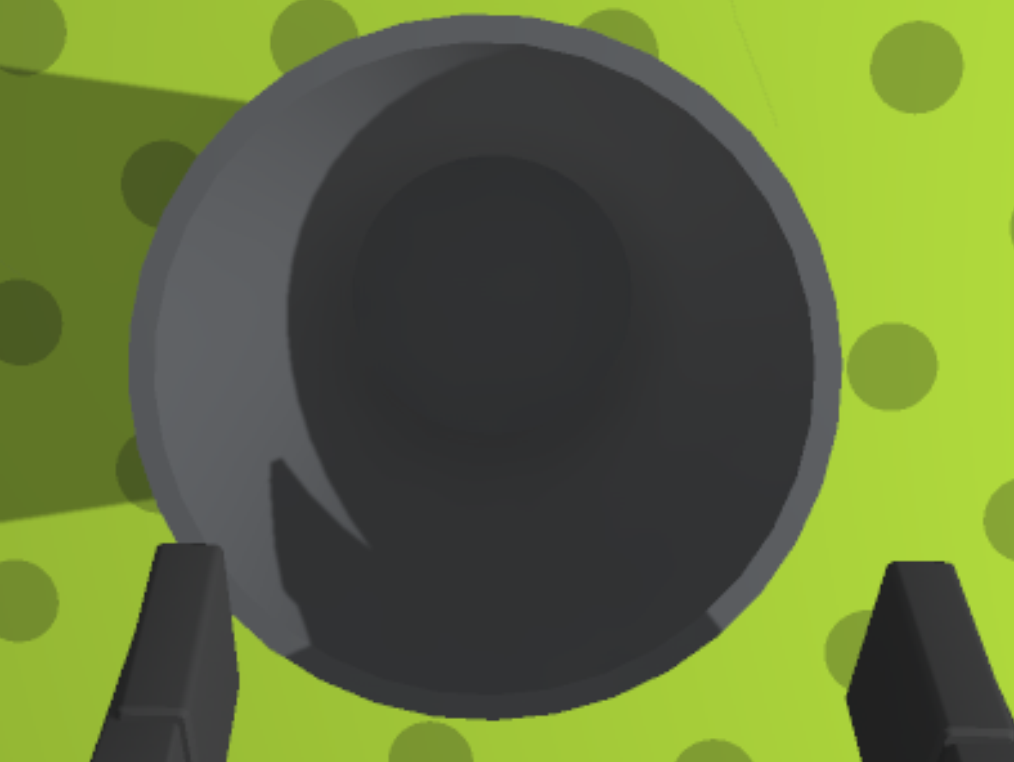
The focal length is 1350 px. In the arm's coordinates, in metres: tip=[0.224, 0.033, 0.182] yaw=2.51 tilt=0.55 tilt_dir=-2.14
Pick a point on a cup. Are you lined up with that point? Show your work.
Cup: pixel (487, 366)
Spot straight below the gripper: (530, 419)
Gap right in the image ≈ -0.008 m
Gap up in the image ≈ 0.010 m
Image right, in the arm's axes = (cos(yaw), sin(yaw)) = (cos(2.51), sin(2.51)) = (-0.807, 0.590)
Image up, in the arm's axes = (-sin(yaw), cos(yaw)) = (-0.590, -0.807)
Move = gap right × image right + gap up × image up = -0.008 × (-0.807, 0.590) + 0.010 × (-0.590, -0.807) = (0.001, -0.013) m
New position = tip + move = (0.224, 0.033) + (0.001, -0.013) = (0.225, 0.020) m
Distance to move = √(0.001² + (-0.013)²) = 0.013 m
Lined up (within 0.02 m)? 0.013 < 0.02, so yes
